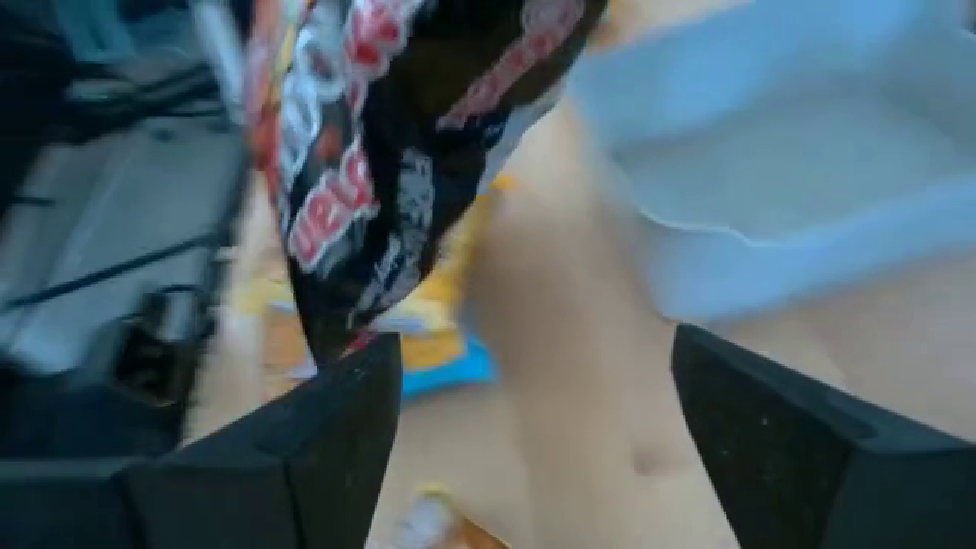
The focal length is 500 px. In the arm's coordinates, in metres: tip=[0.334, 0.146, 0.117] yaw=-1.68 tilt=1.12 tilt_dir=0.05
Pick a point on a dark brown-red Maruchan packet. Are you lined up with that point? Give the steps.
Dark brown-red Maruchan packet: pixel (401, 86)
Going straight down, the gripper lands at: (610, 517)
Offset right in the picture ≈ -0.012 m
Offset up in the picture ≈ 0.036 m
Picture right, in the arm's axes = (cos(yaw), sin(yaw)) = (cos(-1.68), sin(-1.68)) = (-0.109, -0.994)
Picture up, in the arm's axes = (-sin(yaw), cos(yaw)) = (0.994, -0.109)
Move = offset right × picture right + offset up × picture up = -0.012 × (-0.109, -0.994) + 0.036 × (0.994, -0.109) = (0.037, 0.008) m
Target = tip + move = (0.334, 0.146) + (0.037, 0.008) = (0.371, 0.154) m
Length of the move = √(0.037² + 0.008²) = 0.038 m
Lined up (within 0.02 m)? 0.038 ≥ 0.02, so no
